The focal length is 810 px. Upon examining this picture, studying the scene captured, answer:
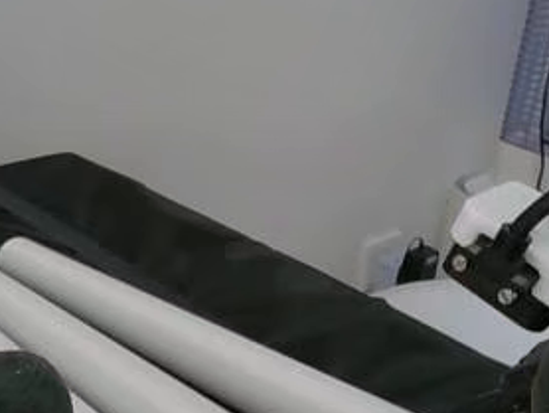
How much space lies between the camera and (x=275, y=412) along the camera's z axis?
31.5cm

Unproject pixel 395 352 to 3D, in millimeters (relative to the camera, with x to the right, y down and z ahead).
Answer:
(59, 71, 390)

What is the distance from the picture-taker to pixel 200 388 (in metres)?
0.344

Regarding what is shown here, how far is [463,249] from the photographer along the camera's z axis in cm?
31.4

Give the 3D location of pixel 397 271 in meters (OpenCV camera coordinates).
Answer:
(0.168, 0.090, 1.107)

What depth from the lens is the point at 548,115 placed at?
113.0 cm

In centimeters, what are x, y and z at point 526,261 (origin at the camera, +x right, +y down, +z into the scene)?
(9.1, 2.0, 29.5)

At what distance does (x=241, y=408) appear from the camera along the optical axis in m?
0.327

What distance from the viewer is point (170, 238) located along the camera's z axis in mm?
510

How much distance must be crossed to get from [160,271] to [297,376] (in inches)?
6.65

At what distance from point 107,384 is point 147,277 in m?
0.142

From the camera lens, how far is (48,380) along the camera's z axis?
92 mm

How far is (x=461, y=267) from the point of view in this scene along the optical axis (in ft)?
1.037

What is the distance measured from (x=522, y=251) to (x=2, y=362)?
0.779 feet

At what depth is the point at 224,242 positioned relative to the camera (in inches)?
19.92

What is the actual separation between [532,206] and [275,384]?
118 mm
